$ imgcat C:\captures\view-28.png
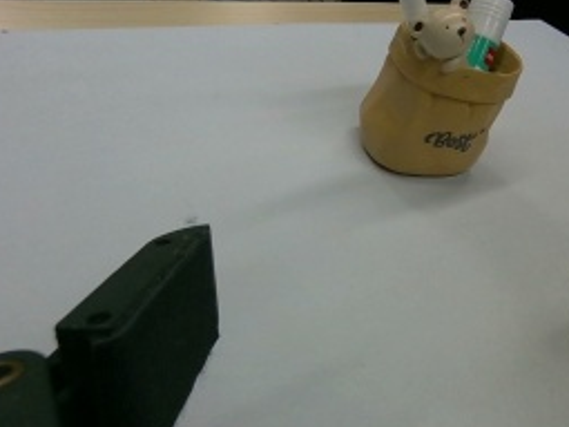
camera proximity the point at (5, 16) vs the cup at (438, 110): the cup at (438, 110)
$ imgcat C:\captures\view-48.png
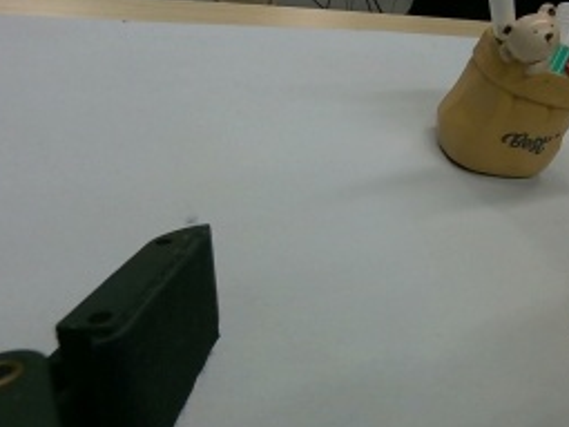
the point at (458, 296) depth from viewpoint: 0.225 m
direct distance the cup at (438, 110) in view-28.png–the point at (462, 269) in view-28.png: 0.090 m
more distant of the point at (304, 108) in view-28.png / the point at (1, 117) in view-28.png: the point at (304, 108) in view-28.png
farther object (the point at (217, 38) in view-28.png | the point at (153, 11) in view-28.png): the point at (153, 11) in view-28.png
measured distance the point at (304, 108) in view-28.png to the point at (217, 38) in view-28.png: 0.107 m
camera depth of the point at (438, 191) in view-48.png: 0.286 m
